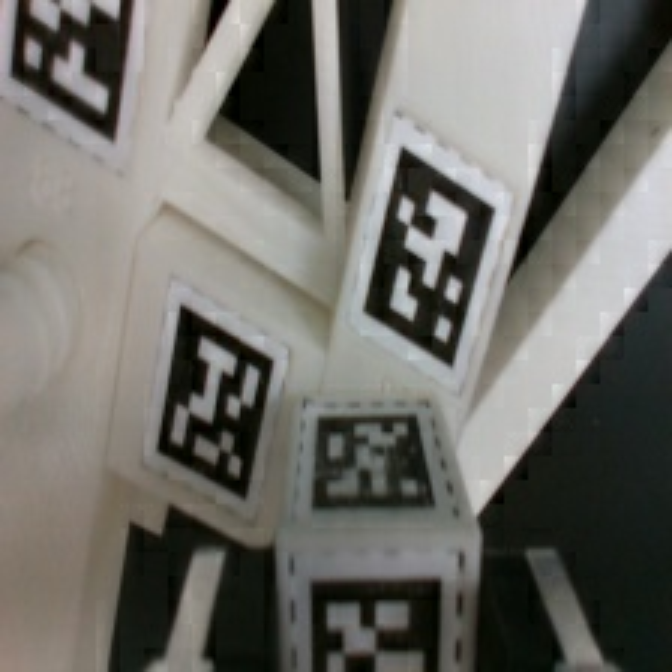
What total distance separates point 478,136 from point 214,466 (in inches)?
2.58

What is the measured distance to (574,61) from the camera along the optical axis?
0.181 m

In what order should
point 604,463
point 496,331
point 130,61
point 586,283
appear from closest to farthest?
point 130,61
point 586,283
point 496,331
point 604,463

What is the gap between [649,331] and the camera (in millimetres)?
202

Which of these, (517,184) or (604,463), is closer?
(517,184)

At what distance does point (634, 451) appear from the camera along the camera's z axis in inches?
8.36

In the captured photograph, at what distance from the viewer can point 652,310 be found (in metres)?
0.200

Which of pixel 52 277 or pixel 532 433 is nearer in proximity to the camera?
pixel 52 277

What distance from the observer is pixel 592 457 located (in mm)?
213

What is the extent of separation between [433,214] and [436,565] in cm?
3.9

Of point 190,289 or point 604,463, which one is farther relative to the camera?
point 604,463

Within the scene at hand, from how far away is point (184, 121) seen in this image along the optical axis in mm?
92

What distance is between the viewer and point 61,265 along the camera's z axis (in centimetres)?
9.4

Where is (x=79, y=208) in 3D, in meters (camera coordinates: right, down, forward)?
(-0.050, -0.013, 0.092)

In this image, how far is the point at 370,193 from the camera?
0.090m

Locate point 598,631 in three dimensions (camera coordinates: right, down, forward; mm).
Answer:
(125, 82, 230)

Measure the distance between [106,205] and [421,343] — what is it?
0.208ft

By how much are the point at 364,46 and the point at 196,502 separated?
0.388 feet

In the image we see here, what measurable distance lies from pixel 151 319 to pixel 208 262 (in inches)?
0.52

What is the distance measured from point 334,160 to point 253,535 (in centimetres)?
4.9

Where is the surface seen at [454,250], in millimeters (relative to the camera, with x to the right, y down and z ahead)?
(22, -9, 92)

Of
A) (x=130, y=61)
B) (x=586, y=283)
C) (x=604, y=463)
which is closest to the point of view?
(x=130, y=61)

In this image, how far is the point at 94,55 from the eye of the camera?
8.4 centimetres
